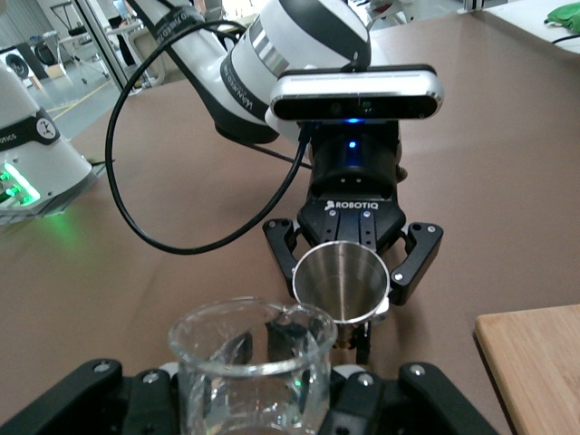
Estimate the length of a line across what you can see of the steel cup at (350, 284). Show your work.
Real size ≈ 4.7 cm
Endpoints: (301, 256), (381, 303)
Size in the image = √((381 − 301)² + (303 − 256)²) = 93 px
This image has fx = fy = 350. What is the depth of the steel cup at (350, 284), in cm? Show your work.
Depth = focal length × real size ÷ size in the image = 350 × 4.7 ÷ 93 = 17.7 cm
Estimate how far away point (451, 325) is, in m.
0.29
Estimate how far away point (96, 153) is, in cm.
84.2
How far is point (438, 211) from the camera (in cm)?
40.3
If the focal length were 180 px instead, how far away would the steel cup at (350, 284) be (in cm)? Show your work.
Depth = focal length × real size ÷ size in the image = 180 × 4.7 ÷ 93 = 9.1 cm
